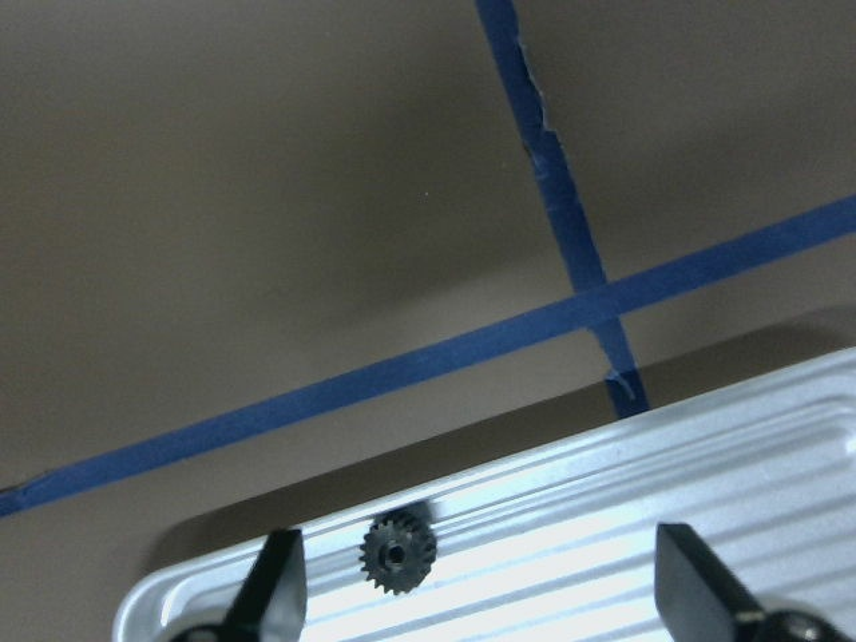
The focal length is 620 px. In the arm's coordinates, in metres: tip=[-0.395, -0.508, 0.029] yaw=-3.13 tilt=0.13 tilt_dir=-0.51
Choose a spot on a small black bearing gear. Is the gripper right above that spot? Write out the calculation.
Small black bearing gear: pixel (399, 549)
Where the gripper would land: (481, 513)
Offset right in the image ≈ -0.024 m
Offset up in the image ≈ -0.010 m
Image right, in the arm's axes = (cos(yaw), sin(yaw)) = (cos(-3.13), sin(-3.13)) = (-1.000, -0.012)
Image up, in the arm's axes = (-sin(yaw), cos(yaw)) = (0.012, -1.000)
Move = offset right × image right + offset up × image up = -0.024 × (-1.000, -0.012) + (-0.010) × (0.012, -1.000) = (0.024, 0.010) m
New position = tip + move = (-0.395, -0.508) + (0.024, 0.010) = (-0.371, -0.498) m
Length of the move = √(0.024² + 0.010²) = 0.026 m
Lined up (within 0.02 m)? 0.026 ≥ 0.02, so no
